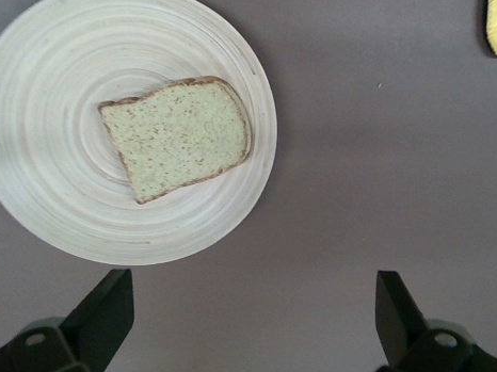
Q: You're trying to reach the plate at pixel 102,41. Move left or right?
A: left
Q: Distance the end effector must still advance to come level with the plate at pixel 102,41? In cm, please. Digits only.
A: 26.8
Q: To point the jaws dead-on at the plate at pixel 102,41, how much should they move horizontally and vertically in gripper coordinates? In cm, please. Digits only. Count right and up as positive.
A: [-17.1, 13.9]
